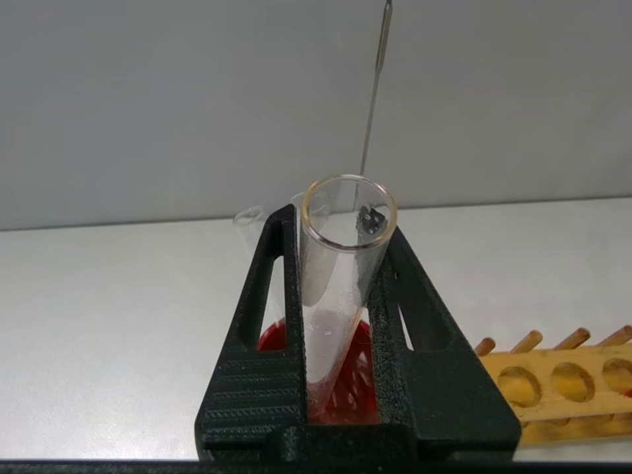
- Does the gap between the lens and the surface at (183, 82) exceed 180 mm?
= yes
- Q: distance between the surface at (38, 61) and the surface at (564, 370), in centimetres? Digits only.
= 37.8
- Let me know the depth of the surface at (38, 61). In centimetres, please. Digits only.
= 27.0
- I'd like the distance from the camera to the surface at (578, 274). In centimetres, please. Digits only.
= 38.5
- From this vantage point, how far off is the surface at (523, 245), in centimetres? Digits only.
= 40.4
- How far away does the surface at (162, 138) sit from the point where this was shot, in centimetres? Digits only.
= 33.0
